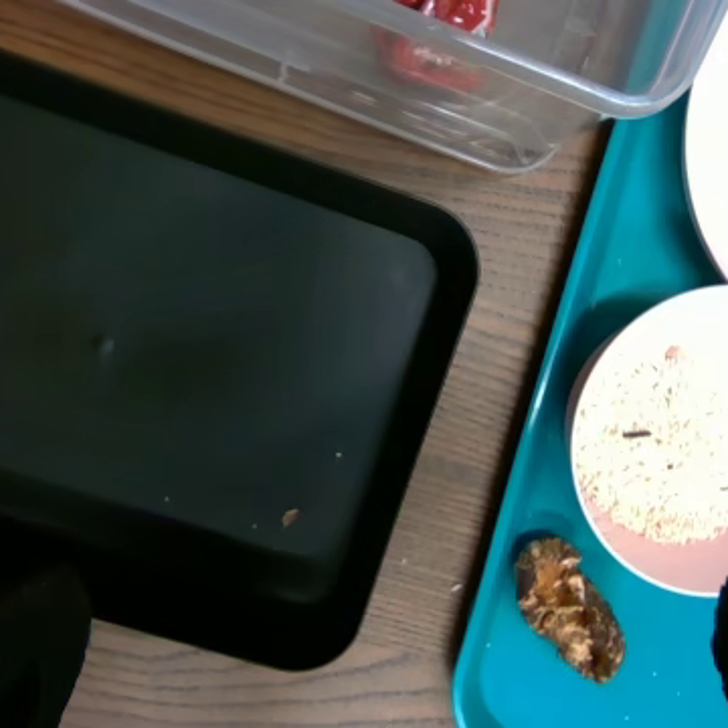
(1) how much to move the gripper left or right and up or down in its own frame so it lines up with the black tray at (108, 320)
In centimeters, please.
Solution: The in-plane displacement from the gripper axis to the black tray at (108, 320) amounts to 12.2 centimeters to the left and 3.0 centimeters down.
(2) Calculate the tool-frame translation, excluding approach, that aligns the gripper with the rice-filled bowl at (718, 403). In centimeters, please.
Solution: Go 13.4 centimeters to the right and 6.4 centimeters down.
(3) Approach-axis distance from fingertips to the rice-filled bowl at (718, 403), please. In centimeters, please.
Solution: 17.2 centimeters from the fingertips.
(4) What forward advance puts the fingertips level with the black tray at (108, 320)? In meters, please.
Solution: Approx. 0.180 meters.
